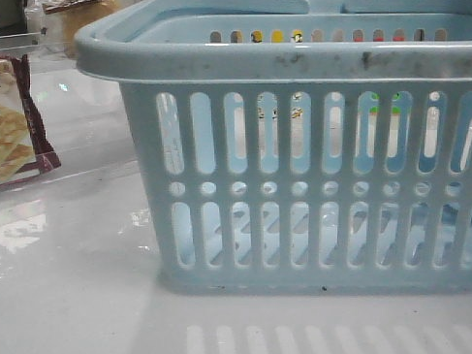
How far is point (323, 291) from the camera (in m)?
0.34
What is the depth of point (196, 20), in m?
0.44
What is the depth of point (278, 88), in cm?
26.6
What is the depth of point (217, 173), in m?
0.29
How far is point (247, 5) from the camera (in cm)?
44.2
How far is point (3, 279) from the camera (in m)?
0.36
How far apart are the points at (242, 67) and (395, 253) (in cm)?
16.5
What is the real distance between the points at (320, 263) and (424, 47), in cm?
16.1
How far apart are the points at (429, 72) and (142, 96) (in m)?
0.16
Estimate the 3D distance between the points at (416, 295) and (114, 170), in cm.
34.8
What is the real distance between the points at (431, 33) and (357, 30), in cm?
7.0
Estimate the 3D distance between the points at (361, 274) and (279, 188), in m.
0.09
